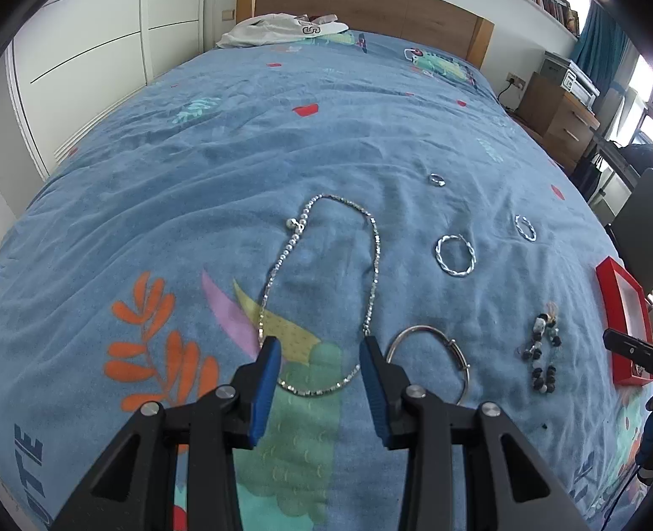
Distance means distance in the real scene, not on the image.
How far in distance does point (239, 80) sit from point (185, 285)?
0.491 m

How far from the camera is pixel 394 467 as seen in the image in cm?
11.9

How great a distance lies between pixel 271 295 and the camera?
16.9 cm

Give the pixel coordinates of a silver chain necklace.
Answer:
(377, 250)

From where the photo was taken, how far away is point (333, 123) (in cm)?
30.4

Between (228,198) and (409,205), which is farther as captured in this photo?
(409,205)

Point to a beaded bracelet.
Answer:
(543, 350)

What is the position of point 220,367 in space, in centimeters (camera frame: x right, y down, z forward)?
(-6.5, 6.2, 14.0)

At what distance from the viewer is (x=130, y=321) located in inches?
5.63

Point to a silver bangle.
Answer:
(433, 333)

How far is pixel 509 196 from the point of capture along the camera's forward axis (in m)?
0.289

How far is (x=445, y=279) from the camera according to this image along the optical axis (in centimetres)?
19.7

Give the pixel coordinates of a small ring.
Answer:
(437, 180)

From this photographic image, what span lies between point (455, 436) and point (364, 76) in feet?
2.366

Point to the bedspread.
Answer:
(239, 159)

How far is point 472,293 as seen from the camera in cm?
19.2

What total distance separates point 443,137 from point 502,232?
20.5 centimetres

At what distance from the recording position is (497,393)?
15.0 cm

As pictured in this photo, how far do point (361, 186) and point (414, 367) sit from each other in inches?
6.51

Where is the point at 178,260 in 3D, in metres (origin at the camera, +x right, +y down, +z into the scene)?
(-0.110, -0.005, 0.171)

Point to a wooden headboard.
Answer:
(366, 12)

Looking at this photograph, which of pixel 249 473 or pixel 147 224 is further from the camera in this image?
pixel 147 224
